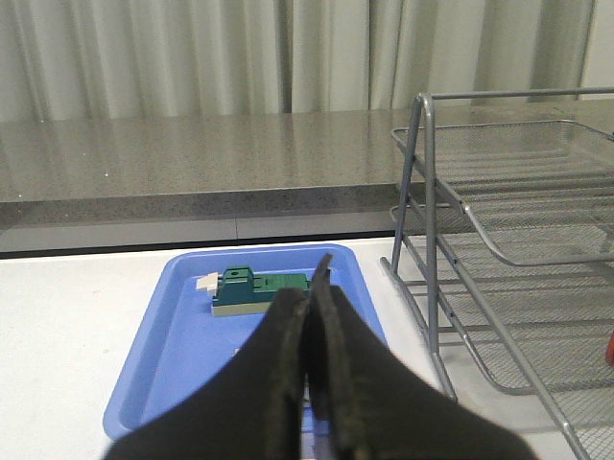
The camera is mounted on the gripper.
How much extra distance from the camera does the point at (318, 69) have compared with the point at (94, 270)? (in cm)
Answer:
55.1
How much extra distance from the camera does the point at (561, 48) have compared with the point at (104, 198)? (in cm)
Answer:
53.9
How much extra distance from the camera does the point at (315, 113) have compared with the point at (220, 195)? (in cm)
Answer:
53.2
The rack at (479, 192) — depth? (in cm)
Answer:
54.9
Please compute the straight-line distance between the point at (561, 48) and the rack at (479, 192). (in cm)
Answer:
94.4
Give the depth of the tray at (181, 335) relative to the camera. (in cm)
Answer:
54.3
